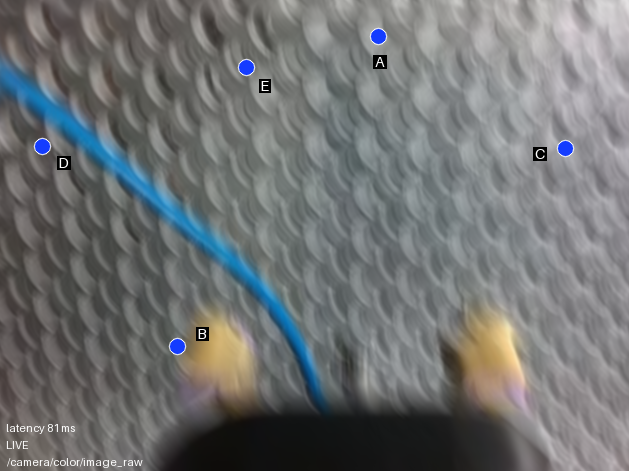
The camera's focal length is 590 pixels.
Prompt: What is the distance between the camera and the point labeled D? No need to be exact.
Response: 24 cm

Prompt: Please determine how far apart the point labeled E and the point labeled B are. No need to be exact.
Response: 13 cm

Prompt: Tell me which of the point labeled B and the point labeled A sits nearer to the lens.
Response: the point labeled A

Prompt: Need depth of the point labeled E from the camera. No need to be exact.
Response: 22 cm

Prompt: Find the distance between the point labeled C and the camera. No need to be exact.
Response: 22 cm

